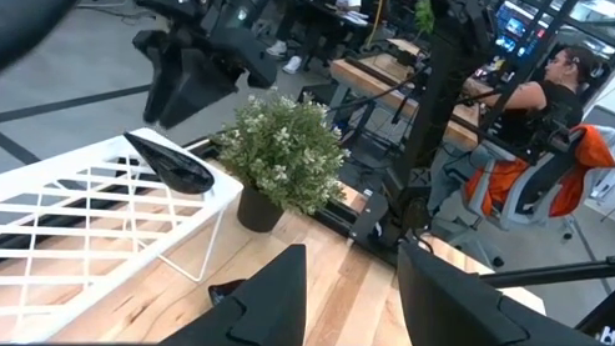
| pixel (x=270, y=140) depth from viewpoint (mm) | 547 |
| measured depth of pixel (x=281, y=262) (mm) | 91 |
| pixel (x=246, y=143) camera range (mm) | 557 |
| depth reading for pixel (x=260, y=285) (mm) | 78 |
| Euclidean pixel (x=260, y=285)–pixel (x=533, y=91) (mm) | 2220 |
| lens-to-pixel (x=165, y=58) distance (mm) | 407 |
